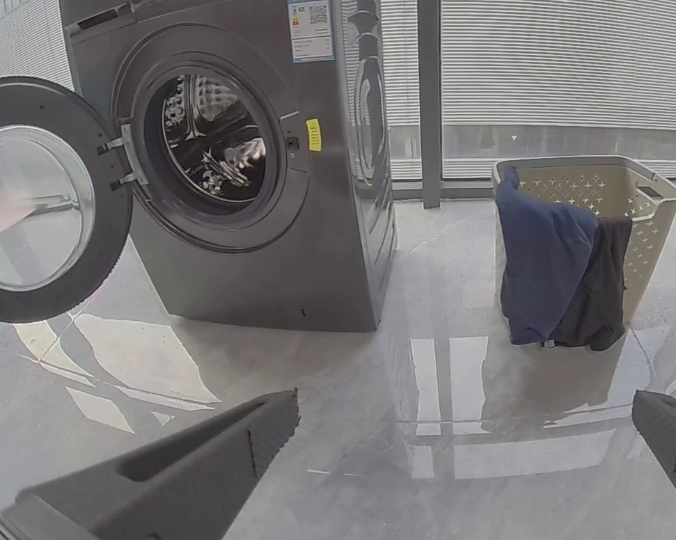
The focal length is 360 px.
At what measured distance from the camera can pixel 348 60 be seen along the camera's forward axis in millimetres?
534

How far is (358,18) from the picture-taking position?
1.852 feet

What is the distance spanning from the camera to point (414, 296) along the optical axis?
0.945 m

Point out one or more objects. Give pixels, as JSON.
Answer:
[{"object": "basket", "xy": [635, 216]}]

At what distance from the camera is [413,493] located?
55.7 cm

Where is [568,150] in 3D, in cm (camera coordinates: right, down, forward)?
(89.2, -46.5, 117.3)

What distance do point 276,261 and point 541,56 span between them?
112.2 cm

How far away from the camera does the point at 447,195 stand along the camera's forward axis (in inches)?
52.12

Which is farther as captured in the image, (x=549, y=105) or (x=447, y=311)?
(x=549, y=105)

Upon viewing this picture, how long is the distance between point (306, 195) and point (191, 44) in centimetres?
33.5

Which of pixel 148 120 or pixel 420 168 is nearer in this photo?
pixel 148 120

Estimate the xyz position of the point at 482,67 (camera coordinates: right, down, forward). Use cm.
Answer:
(48.2, -72.3, 108.1)

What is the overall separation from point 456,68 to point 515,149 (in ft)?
1.304

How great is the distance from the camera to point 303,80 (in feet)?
1.758

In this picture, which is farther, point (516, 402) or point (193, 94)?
point (193, 94)

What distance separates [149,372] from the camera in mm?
892

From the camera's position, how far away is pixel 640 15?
2.532ft

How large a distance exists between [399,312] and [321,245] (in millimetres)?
299
